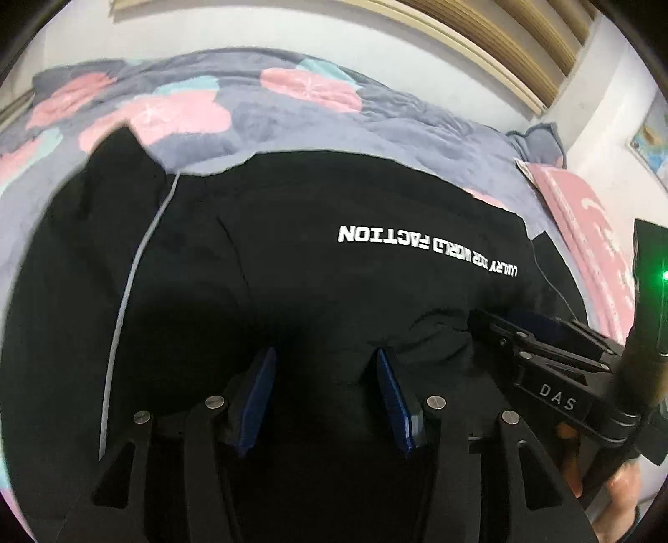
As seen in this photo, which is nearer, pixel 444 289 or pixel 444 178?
pixel 444 289

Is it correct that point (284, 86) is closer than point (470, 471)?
No

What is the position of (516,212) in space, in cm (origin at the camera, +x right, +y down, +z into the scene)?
(40.3, -14.8, 42.4)

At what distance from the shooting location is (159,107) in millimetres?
262

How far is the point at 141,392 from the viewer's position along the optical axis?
8.9 cm

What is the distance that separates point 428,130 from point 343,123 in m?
0.24

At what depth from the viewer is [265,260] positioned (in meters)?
0.13

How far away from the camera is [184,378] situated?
10.0 cm

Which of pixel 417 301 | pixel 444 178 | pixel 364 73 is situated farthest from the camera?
pixel 364 73

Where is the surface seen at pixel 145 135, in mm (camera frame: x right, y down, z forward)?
(-225, -182, 221)

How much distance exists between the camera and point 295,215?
0.456 feet

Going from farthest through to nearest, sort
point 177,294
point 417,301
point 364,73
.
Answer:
point 364,73 > point 417,301 > point 177,294

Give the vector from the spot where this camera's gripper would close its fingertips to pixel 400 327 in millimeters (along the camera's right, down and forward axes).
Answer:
(40, -10, 4)

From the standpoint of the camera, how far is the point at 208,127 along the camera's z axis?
260 millimetres

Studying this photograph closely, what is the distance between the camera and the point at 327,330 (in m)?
0.12

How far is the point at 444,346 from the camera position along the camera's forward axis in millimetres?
141

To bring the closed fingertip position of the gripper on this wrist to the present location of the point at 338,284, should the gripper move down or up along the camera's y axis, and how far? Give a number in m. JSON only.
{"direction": "up", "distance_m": 0.034}

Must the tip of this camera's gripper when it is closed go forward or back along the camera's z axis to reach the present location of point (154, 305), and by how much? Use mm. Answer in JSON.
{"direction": "back", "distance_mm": 24}

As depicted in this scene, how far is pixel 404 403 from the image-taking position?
0.07 meters

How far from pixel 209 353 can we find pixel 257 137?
0.912 ft

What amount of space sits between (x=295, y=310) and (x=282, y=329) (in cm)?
1.2

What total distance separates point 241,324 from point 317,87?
0.54 metres

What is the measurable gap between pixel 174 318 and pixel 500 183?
664 millimetres

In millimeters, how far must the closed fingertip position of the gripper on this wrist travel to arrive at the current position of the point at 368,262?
51

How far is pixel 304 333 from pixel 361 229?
64 millimetres

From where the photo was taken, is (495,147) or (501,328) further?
(495,147)

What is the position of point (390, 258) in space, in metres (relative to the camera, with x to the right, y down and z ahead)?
(0.036, -0.013, 0.141)
